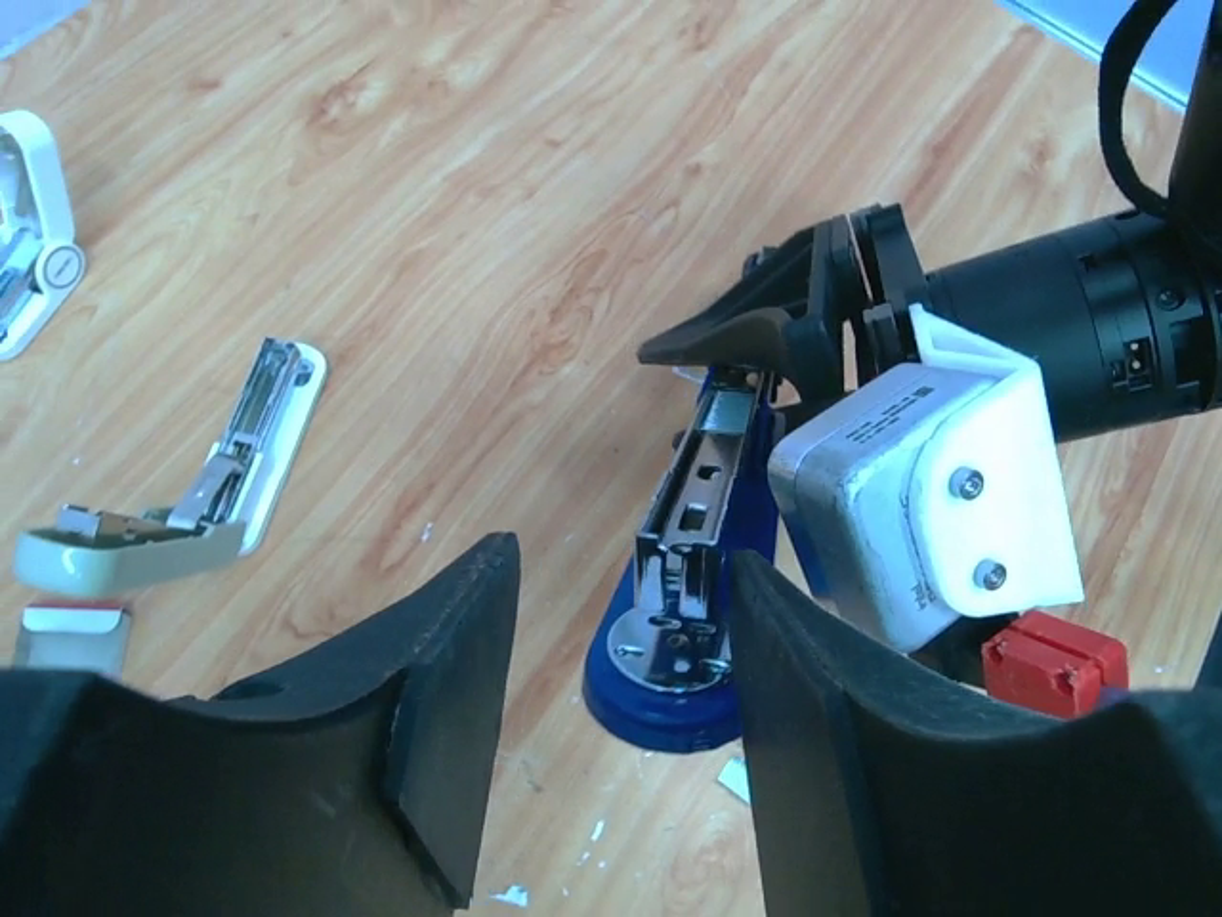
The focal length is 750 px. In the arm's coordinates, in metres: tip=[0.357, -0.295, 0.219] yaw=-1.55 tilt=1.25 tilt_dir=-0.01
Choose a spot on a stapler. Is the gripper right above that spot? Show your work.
Stapler: pixel (96, 554)
Spot straight below the gripper: (582, 670)
Error right in the image ~ -0.152 m
Error up in the image ~ 0.015 m
Image right, in the arm's axes = (cos(yaw), sin(yaw)) = (cos(-1.55), sin(-1.55)) = (0.021, -1.000)
Image up, in the arm's axes = (-sin(yaw), cos(yaw)) = (1.000, 0.021)
Move = error right * image right + error up * image up = -0.152 * (0.021, -1.000) + 0.015 * (1.000, 0.021) = (0.012, 0.152) m
New position = tip + move = (0.357, -0.295) + (0.012, 0.152) = (0.369, -0.143) m
Length of the move = sqrt(0.012**2 + 0.152**2) = 0.152 m
Lined up (within 0.02 m)? 0.152 >= 0.02, so no
